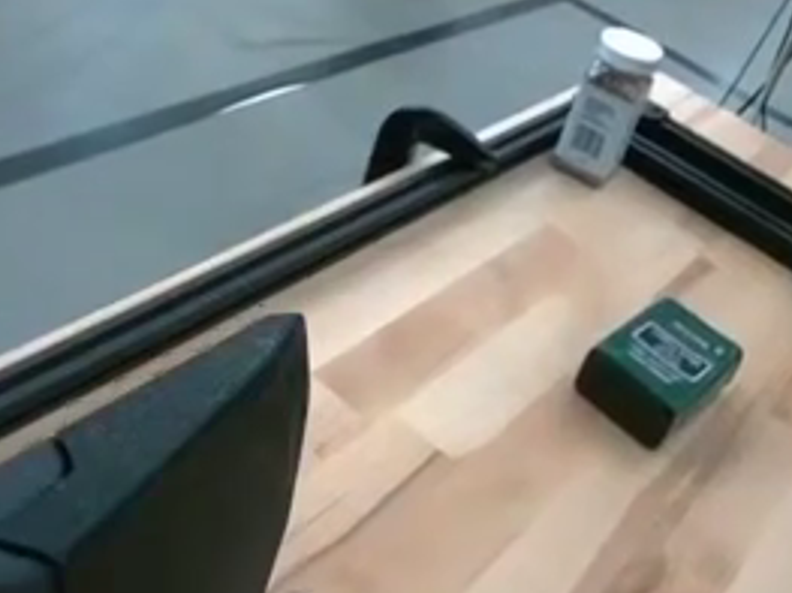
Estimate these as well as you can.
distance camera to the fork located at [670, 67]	not visible
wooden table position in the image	[501, 386]
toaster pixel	no toaster visible
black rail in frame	1
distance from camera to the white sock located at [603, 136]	not in view
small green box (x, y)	[657, 371]
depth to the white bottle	0.688 meters
